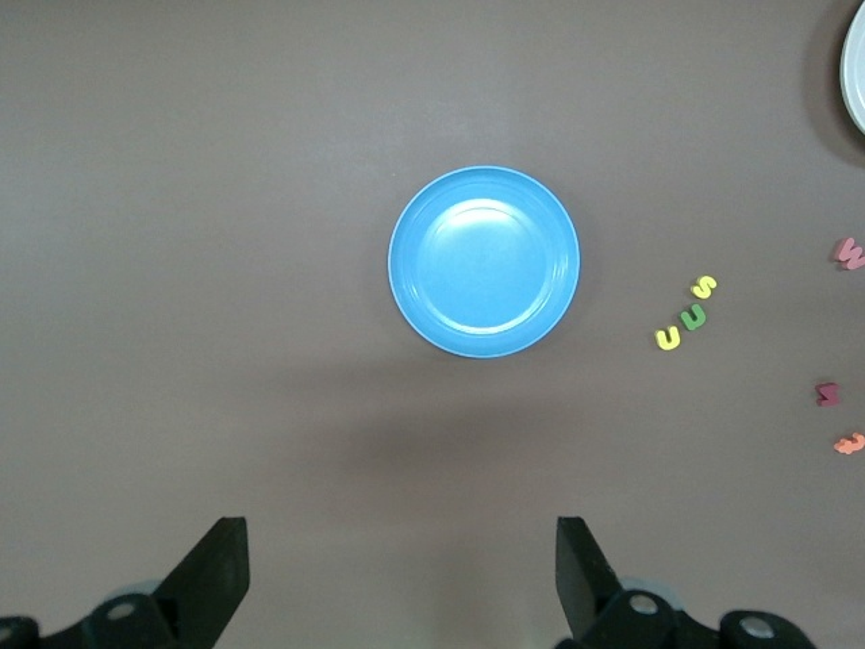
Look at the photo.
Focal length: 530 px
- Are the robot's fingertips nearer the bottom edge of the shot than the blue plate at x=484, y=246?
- Yes.
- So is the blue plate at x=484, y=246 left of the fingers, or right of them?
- Should be right.
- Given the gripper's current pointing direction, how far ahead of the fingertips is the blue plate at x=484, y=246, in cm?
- 40.4 centimetres or so.
